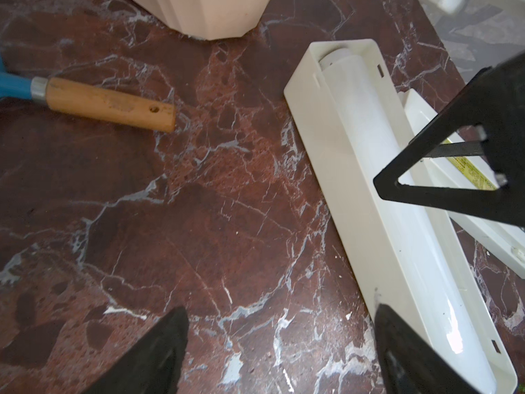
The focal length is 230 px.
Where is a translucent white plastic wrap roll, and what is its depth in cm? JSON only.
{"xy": [435, 293], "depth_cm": 20.3}
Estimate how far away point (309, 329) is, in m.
0.21
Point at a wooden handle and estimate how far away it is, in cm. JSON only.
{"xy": [72, 97], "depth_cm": 16.0}
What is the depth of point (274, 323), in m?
0.20
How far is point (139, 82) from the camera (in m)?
0.20
